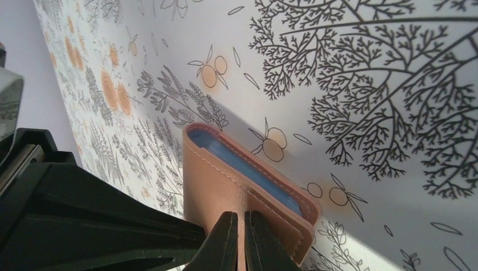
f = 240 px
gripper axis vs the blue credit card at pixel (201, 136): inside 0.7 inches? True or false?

False

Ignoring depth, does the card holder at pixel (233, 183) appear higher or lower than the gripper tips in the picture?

In the picture, the card holder at pixel (233, 183) appears higher than the gripper tips.

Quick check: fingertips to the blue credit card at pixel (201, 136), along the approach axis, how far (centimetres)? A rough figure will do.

The blue credit card at pixel (201, 136): 3 centimetres.

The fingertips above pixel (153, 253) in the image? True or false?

True.

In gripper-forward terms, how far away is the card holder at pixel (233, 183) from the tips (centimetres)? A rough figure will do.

Roughly 1 centimetre.

